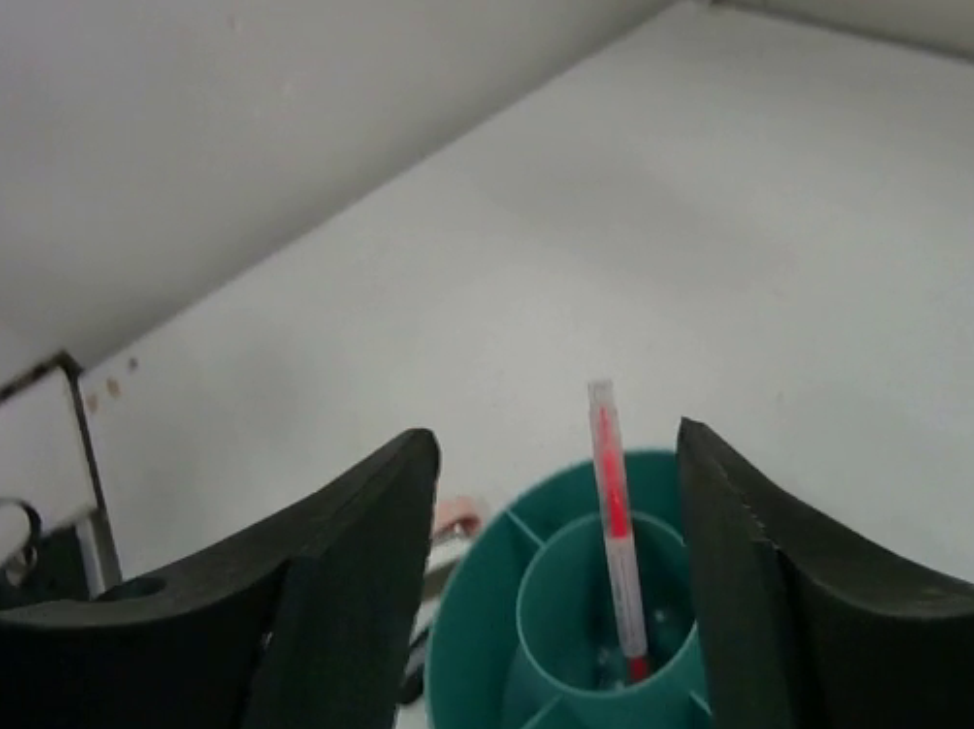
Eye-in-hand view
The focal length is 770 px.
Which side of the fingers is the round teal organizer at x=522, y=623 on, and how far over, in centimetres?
left by 1.4
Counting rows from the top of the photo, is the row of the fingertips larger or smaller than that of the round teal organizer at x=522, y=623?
smaller
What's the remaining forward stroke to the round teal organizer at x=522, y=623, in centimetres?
0.8
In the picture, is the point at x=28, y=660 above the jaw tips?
no
